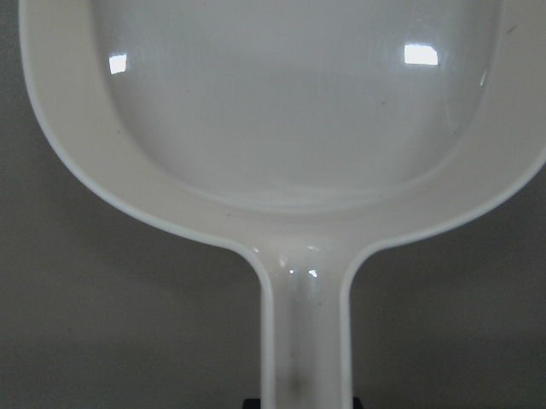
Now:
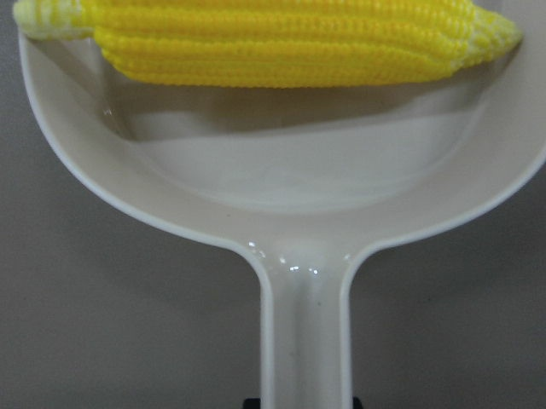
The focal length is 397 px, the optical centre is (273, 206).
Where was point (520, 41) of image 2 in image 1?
out of view
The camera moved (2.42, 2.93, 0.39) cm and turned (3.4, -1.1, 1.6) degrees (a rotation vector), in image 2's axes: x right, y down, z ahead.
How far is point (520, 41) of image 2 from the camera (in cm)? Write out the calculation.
Match in image 1: out of view, so can't triangulate
Depth by eye ~ 17.8 cm
